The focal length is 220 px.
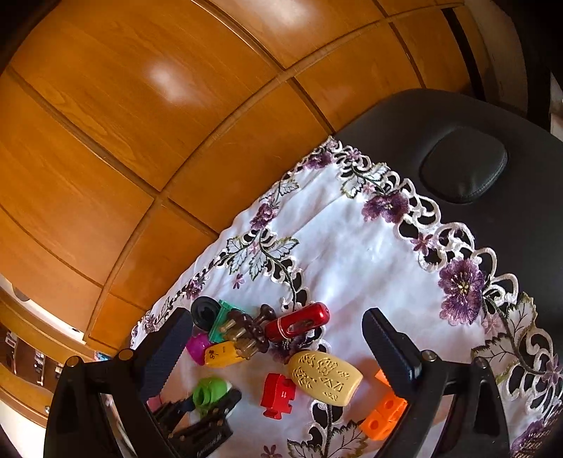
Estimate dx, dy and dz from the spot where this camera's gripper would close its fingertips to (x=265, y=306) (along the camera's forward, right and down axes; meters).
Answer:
(0.126, -0.015, 0.037)

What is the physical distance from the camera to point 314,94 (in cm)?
37.9

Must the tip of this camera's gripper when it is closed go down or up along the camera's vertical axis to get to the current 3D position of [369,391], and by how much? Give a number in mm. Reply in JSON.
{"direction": "down", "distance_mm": 84}

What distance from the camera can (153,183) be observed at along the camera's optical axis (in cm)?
40.2

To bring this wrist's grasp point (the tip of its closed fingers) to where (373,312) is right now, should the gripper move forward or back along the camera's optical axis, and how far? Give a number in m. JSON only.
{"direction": "back", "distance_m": 0.031}

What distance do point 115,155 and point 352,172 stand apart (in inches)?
18.32

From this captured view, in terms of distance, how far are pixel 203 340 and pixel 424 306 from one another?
0.890ft

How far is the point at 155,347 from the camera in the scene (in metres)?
0.070

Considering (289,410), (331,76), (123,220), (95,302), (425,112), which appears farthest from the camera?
(95,302)

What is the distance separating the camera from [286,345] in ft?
0.722

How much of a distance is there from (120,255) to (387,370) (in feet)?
2.004

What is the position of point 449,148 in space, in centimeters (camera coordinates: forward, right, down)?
(19.9, 23.2, -13.1)

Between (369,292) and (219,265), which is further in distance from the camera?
(219,265)

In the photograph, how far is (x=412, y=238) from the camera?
0.621 ft

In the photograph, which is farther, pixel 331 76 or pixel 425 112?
pixel 331 76

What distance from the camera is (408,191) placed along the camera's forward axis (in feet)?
0.698

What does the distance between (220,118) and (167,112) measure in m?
0.111

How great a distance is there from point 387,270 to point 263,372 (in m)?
0.175

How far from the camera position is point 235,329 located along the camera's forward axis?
21.9 centimetres

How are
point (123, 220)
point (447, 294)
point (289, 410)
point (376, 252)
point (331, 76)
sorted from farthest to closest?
point (123, 220), point (331, 76), point (376, 252), point (289, 410), point (447, 294)

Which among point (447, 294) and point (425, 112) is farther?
point (425, 112)

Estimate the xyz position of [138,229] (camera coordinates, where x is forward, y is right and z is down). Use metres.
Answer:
(0.449, -0.338, -0.040)

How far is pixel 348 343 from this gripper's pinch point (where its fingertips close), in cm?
9.7

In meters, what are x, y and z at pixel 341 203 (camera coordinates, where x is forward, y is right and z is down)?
(0.278, 0.087, -0.057)

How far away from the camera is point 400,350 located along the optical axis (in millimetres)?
68

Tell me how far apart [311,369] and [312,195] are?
25.0 cm

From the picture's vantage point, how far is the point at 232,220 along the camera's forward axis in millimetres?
512
